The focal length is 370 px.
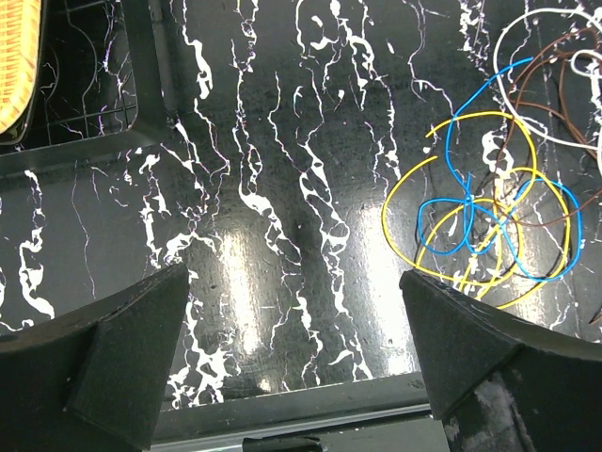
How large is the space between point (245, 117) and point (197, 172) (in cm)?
6.6

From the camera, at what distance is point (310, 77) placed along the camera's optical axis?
12.78 inches

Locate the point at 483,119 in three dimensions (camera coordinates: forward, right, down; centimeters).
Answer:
(32.3, 16.1, -9.8)

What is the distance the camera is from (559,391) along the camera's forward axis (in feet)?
0.206

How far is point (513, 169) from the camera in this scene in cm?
32.3

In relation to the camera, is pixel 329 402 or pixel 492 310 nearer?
pixel 492 310

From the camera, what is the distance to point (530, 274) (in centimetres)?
32.6

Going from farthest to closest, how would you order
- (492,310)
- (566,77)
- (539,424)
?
(566,77)
(492,310)
(539,424)

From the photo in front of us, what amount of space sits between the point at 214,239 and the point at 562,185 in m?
0.313

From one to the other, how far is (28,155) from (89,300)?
0.443 ft

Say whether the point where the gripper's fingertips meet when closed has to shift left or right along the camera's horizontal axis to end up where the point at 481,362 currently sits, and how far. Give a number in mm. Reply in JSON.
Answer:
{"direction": "right", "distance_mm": 46}

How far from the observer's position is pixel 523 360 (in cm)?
7.3

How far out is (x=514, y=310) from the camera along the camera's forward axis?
1.074ft

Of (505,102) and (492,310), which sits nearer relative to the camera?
(492,310)

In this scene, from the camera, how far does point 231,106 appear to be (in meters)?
0.327

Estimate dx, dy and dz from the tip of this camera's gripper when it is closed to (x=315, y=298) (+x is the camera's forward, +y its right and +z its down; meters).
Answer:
(0.181, 0.014, 0.042)

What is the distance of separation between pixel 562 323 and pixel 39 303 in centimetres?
47.7

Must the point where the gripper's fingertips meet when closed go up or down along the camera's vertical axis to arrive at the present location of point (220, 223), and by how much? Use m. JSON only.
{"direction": "up", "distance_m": 0.024}

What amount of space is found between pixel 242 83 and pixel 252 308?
20.2 cm

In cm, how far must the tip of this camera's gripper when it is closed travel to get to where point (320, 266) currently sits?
18.2

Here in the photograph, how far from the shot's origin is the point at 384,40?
322 millimetres

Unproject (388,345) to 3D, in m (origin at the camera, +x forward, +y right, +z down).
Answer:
(0.331, 0.078, 0.104)

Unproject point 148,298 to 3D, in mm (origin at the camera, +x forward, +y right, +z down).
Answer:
(107, -45, 20)

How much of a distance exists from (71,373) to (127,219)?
0.287 m

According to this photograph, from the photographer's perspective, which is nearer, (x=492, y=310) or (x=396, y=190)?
(x=492, y=310)

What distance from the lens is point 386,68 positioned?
323 mm

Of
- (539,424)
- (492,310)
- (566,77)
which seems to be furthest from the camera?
(566,77)
